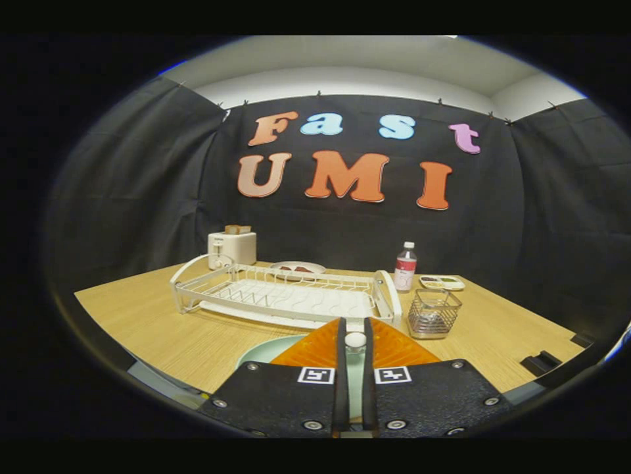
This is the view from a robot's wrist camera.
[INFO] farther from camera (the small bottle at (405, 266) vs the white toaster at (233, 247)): The white toaster
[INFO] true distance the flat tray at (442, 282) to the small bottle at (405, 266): 23.0 centimeters
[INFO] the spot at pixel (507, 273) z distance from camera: 73.4 centimeters
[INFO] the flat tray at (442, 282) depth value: 67.5 centimeters
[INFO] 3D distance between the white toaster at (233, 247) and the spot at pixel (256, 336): 46.4 centimeters
